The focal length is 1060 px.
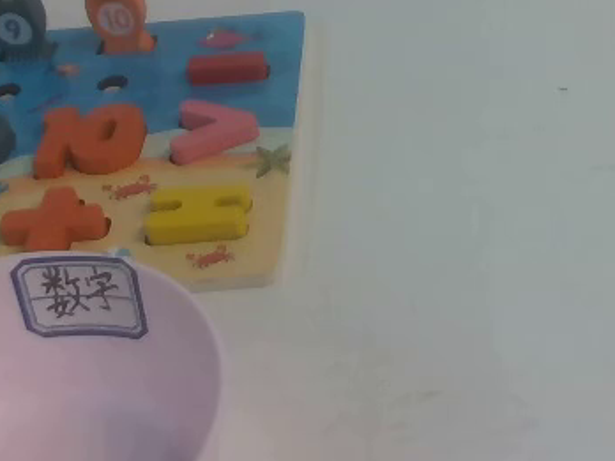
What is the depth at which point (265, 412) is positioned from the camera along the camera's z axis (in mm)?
306

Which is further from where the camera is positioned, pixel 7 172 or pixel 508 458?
pixel 7 172

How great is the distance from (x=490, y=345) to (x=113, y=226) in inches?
5.55

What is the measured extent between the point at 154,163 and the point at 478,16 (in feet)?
0.512

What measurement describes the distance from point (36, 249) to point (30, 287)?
6.0 centimetres

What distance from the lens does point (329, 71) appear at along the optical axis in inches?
17.36

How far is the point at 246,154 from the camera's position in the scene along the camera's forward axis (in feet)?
1.300

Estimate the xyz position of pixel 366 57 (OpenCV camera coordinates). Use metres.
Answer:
(0.025, -0.073, 0.445)

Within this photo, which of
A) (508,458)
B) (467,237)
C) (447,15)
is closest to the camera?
(508,458)

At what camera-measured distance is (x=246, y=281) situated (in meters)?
0.349

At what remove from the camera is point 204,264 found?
356mm

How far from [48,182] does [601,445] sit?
0.731 ft

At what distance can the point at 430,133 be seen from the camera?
0.395 m

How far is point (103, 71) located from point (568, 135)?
0.193 m

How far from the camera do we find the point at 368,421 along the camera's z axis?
296 mm

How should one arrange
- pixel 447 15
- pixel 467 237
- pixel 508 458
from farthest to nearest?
1. pixel 447 15
2. pixel 467 237
3. pixel 508 458

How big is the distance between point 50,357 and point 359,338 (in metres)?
0.090

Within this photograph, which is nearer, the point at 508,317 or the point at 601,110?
the point at 508,317

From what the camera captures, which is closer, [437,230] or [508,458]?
[508,458]

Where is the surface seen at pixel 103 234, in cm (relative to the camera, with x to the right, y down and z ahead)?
(-6.9, 0.1, 37.1)

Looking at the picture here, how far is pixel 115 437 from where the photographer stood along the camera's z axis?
306 millimetres

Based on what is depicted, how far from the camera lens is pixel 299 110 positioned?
422 millimetres

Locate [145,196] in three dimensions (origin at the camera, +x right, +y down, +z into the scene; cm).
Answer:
(-5.7, -1.2, 38.6)
